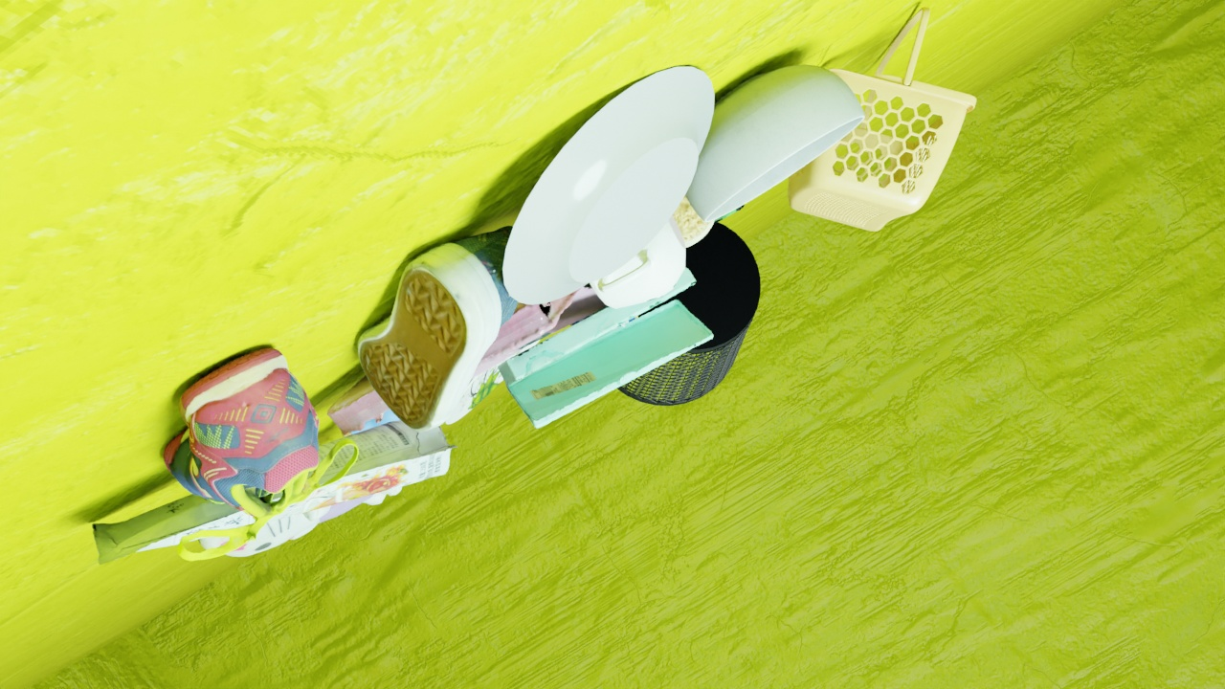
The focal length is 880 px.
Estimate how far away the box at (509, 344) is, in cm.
77.4
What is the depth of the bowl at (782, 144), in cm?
62.4
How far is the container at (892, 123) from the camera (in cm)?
79.0
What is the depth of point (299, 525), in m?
0.906
